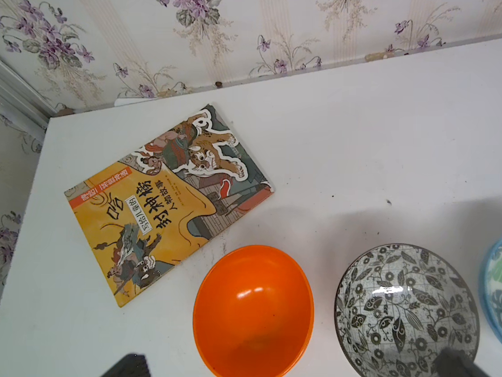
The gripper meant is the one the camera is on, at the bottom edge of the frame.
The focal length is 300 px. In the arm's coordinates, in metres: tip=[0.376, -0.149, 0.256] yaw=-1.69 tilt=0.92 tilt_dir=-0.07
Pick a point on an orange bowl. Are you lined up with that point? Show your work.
Orange bowl: pixel (252, 319)
Going straight down, the gripper lands at: (311, 354)
Gap right in the image ≈ -0.059 m
Gap up in the image ≈ 0.032 m
Image right, in the arm's axes = (cos(yaw), sin(yaw)) = (cos(-1.69), sin(-1.69)) = (-0.119, -0.993)
Image up, in the arm's axes = (-sin(yaw), cos(yaw)) = (0.993, -0.119)
Move = gap right × image right + gap up × image up = -0.059 × (-0.119, -0.993) + 0.032 × (0.993, -0.119) = (0.039, 0.055) m
Goal = tip + move = (0.376, -0.149) + (0.039, 0.055) = (0.415, -0.094) m
Length of the move = √(0.039² + 0.055²) = 0.067 m
Lined up (within 0.02 m)? 0.067 ≥ 0.02, so no
